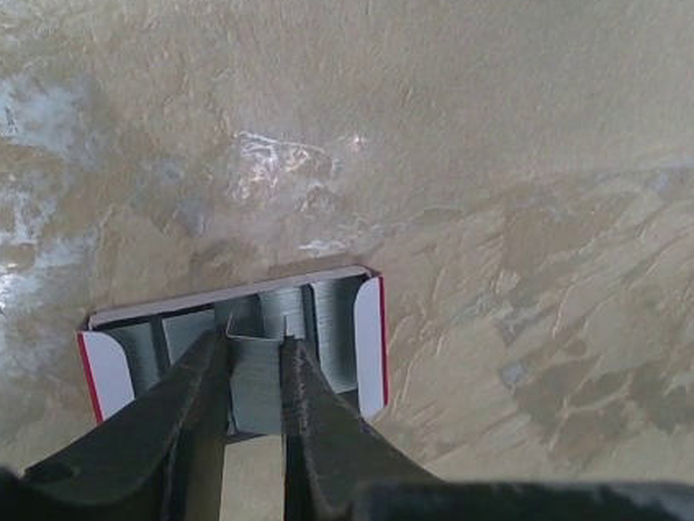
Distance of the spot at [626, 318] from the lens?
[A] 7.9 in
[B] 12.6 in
[A]
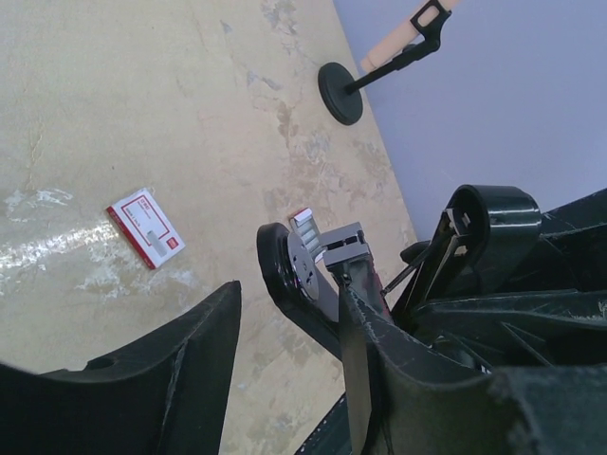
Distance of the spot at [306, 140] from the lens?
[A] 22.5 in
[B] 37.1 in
[A]
